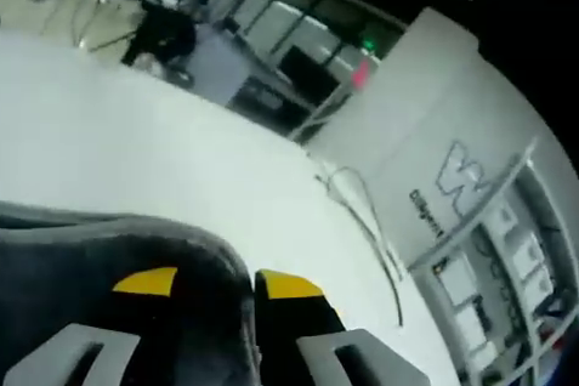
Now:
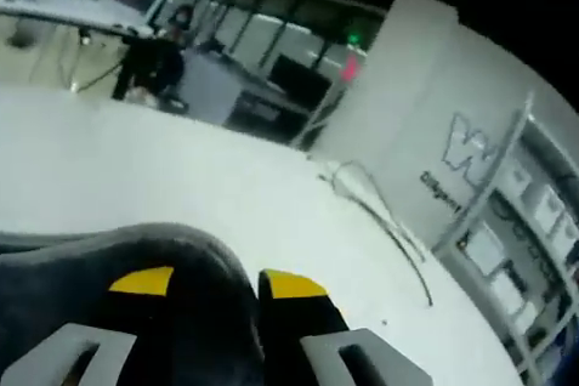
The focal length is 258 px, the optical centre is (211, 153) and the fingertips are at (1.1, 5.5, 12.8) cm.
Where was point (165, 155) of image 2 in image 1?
[163, 133]
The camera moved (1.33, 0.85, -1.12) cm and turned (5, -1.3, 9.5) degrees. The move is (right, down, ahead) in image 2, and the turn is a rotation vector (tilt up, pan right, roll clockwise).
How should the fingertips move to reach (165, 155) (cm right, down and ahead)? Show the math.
Match in image 1: (163, 133)
Lens distortion: small
Without the rotation = (163, 133) rotated by (-5, 1.3, -9.5) degrees = (168, 163)
Disparity in y = 163 - 155 = 8 px, too small to triangulate
Estimated depth ~ 34.5 cm
Right of the camera = (x - centre x) * depth / focal length = (165 - 211) * 34.5 / 258 = -6.2 cm
Down from the camera = (y - centre y) * depth / focal length = (155 - 153) * 34.5 / 258 = 0.3 cm
From the fingertips = (right, down, depth) - fingertips = (-6.2, 0.3, 34.5) - (1.1, 5.5, 12.8) = (-7.3, -5.2, 21.7) cm
If I closed now, would that point be between the fingertips? no
